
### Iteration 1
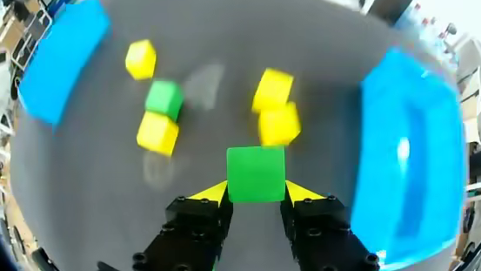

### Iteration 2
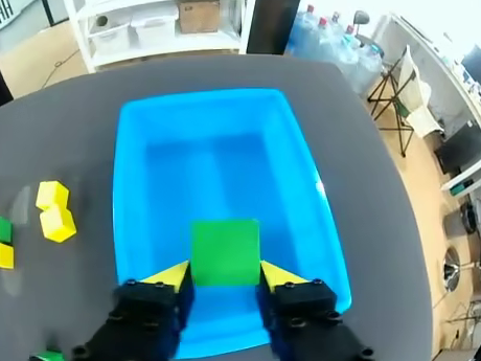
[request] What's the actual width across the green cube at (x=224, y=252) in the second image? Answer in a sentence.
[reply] The width of the green cube at (x=224, y=252) in the second image is 3.6 cm.
